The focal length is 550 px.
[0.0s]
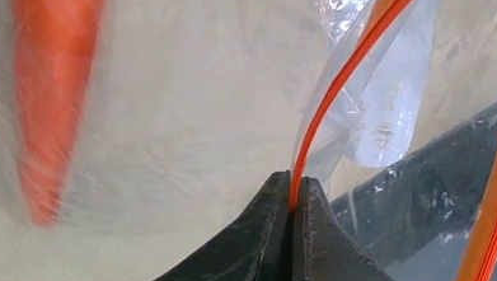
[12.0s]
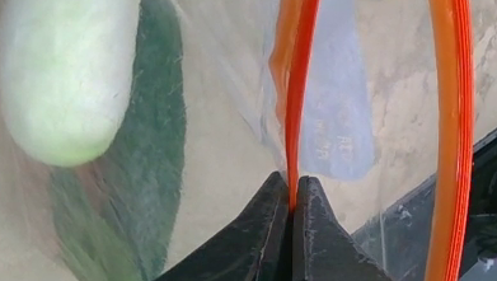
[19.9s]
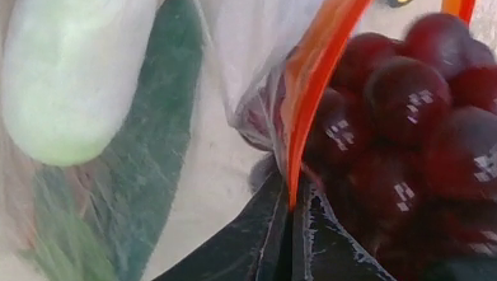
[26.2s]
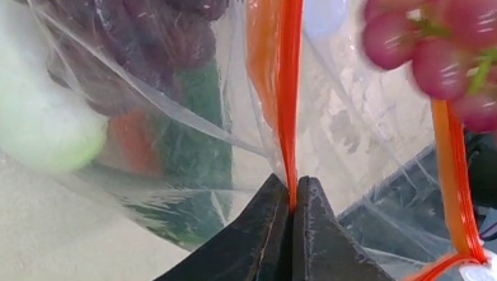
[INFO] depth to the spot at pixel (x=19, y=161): 27.2 cm
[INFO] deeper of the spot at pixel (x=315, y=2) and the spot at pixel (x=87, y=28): the spot at pixel (x=315, y=2)
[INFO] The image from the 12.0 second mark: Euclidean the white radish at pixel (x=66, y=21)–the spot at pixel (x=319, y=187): 15.3 cm
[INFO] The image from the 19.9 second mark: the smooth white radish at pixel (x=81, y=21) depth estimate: 23.6 cm
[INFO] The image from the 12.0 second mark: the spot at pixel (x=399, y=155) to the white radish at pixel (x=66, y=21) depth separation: 28.2 cm
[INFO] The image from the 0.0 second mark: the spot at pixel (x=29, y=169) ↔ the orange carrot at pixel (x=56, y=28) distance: 8.4 cm
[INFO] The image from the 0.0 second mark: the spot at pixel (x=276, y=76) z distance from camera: 38.9 cm
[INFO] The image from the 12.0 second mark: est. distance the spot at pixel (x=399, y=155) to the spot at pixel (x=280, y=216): 43.1 cm
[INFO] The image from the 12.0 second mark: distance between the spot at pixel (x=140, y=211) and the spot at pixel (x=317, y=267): 29.9 cm
